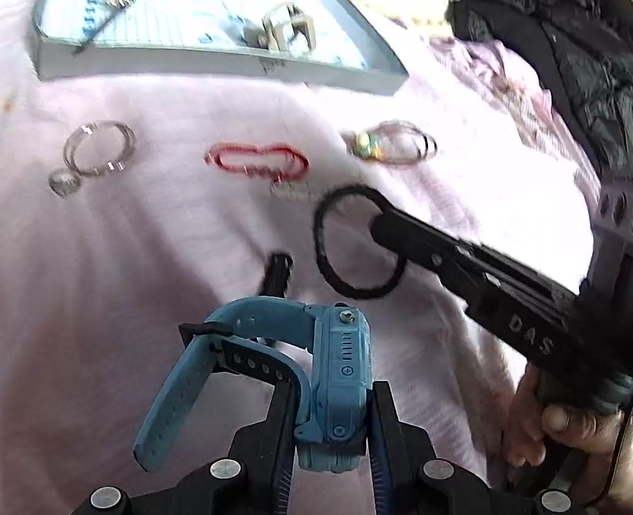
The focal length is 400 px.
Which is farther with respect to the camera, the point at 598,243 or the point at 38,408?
the point at 598,243

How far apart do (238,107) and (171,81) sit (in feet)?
0.188

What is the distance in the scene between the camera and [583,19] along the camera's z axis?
25.36 inches

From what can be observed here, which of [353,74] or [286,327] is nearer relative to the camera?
[286,327]

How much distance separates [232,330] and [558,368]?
0.418 ft

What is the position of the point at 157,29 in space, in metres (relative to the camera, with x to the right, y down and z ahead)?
(-0.140, -0.203, 0.285)

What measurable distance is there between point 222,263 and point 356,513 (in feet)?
0.463

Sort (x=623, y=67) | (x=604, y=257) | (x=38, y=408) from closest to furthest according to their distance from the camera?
(x=38, y=408), (x=604, y=257), (x=623, y=67)

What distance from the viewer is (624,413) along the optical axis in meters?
0.130

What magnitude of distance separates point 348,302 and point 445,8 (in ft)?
2.647

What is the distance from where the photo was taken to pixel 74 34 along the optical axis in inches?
9.52

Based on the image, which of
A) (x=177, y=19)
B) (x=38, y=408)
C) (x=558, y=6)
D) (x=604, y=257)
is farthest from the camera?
(x=558, y=6)

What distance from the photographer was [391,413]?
0.095 metres

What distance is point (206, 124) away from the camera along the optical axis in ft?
0.863

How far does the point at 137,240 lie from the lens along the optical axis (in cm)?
19.1

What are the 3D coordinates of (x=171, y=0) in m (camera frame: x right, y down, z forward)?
(-0.147, -0.264, 0.319)

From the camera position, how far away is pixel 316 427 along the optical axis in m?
0.103

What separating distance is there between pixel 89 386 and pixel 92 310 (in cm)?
3.8

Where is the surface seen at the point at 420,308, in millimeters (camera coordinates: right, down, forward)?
(70, 34, 258)

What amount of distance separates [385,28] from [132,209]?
18.29 inches

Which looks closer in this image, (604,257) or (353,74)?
(604,257)

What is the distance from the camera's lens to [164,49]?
9.50 inches

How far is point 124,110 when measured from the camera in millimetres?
236
